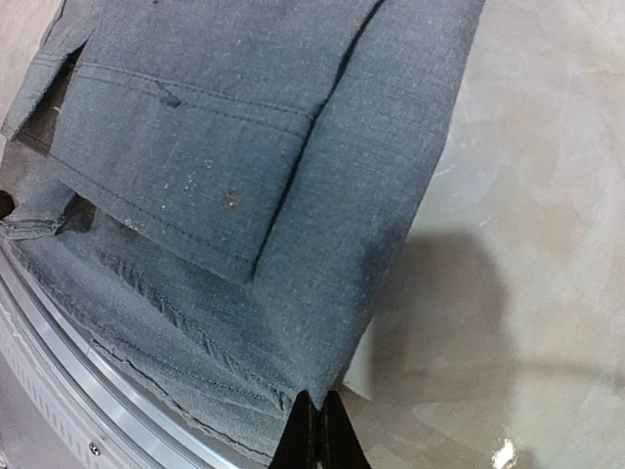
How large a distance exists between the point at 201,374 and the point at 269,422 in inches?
1.16

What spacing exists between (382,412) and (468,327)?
0.036m

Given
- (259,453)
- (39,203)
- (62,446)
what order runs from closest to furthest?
(259,453), (39,203), (62,446)

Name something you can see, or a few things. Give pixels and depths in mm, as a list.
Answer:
- grey fabric (245, 176): 91 mm

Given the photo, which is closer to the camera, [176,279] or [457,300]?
[457,300]

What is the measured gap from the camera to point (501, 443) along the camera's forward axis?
77 millimetres

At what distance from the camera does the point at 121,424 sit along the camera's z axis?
0.439 ft

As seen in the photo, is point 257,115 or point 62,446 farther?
point 62,446

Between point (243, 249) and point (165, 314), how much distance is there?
0.147ft

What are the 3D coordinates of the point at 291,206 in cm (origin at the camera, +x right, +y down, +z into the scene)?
(-0.6, -0.7, 8.9)

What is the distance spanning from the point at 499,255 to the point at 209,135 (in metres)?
0.089

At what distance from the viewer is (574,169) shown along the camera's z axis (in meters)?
0.070

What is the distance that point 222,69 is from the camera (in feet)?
0.308

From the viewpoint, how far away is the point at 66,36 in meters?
0.127

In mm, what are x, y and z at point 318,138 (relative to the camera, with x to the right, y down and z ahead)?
(1, -25, 86)

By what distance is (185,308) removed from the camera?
107mm

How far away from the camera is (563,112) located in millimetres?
70

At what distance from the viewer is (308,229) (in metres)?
0.087
